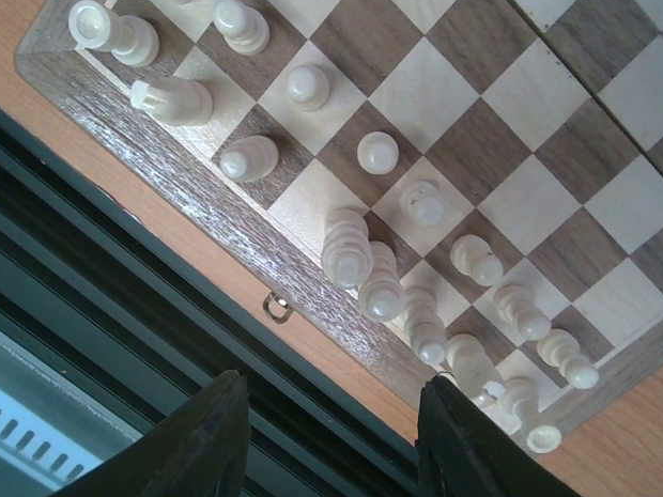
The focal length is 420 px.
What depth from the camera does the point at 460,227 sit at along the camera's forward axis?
0.172 m

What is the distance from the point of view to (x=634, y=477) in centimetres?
23.3

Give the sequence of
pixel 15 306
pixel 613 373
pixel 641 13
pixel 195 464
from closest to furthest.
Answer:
pixel 195 464 < pixel 641 13 < pixel 613 373 < pixel 15 306

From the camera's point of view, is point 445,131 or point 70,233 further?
point 70,233

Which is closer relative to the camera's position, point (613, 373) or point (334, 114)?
point (334, 114)

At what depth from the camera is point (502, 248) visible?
6.85 inches

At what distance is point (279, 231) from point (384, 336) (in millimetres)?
66

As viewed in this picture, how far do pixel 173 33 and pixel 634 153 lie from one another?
182 millimetres

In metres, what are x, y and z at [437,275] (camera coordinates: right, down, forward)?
(0.045, 0.011, 0.178)

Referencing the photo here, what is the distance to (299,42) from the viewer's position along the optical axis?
15.5 cm

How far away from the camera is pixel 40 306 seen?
218 millimetres

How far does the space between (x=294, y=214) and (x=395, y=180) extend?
0.142ft

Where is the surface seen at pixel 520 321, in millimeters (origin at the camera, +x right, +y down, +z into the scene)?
(72, 28, 159)

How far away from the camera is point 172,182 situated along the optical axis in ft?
0.566

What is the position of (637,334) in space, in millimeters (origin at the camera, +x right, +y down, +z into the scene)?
(135, 38, 182)

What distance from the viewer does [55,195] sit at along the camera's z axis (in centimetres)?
22.2

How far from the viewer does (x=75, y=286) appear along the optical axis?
0.705ft

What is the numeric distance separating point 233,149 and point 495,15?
0.106 m

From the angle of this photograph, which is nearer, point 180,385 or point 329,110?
point 329,110

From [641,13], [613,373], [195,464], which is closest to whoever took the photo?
[195,464]

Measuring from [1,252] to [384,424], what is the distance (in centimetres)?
22.9

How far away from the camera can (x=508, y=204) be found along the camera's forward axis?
0.552 feet

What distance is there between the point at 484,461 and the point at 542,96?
0.473ft
